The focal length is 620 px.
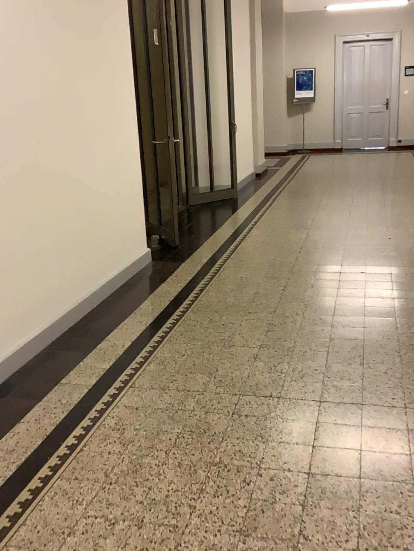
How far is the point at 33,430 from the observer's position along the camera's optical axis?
2.97 m

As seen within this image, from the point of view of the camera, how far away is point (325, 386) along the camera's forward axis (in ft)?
10.6

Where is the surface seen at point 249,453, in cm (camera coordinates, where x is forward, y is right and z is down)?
(268, 18, 76)

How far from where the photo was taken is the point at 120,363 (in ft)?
12.0

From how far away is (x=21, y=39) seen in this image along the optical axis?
3583mm

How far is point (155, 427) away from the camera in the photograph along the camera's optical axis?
115 inches

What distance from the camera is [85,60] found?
4.40 meters

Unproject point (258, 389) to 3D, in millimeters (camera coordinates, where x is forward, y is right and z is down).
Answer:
(3248, 266, 592)

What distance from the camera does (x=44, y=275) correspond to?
3.96m

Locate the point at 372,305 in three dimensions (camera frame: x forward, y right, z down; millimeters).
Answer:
(4341, 1151, 206)

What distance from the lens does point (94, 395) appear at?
10.7ft

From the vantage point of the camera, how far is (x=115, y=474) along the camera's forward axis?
2.59 m

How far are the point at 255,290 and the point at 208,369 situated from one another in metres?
1.40

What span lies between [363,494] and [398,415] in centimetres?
64

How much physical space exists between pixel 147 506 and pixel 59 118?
263 cm

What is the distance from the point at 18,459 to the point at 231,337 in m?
1.62
